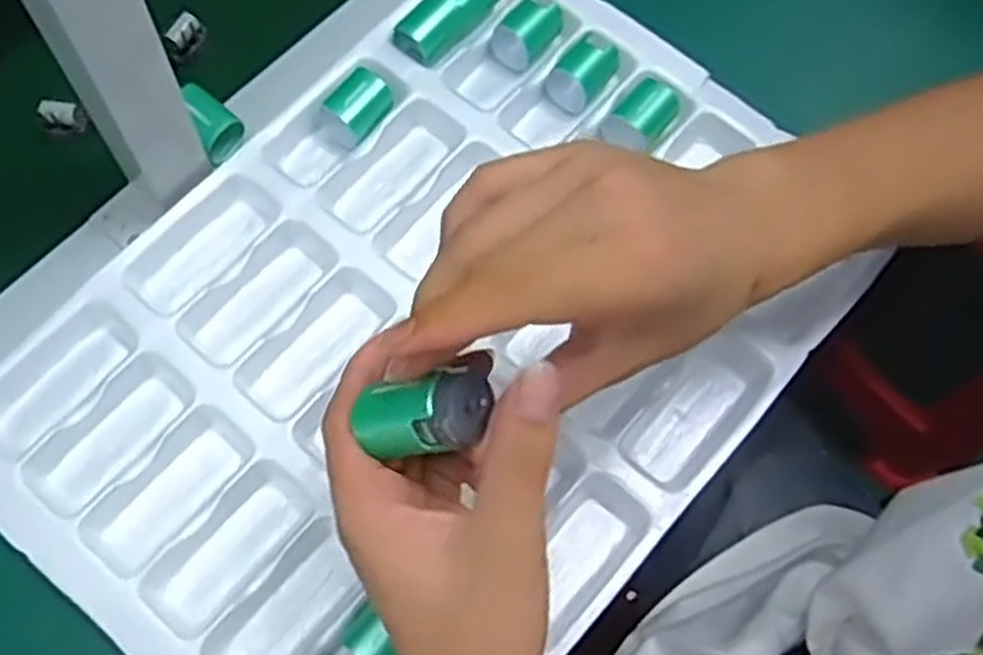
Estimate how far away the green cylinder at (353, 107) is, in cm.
51.0
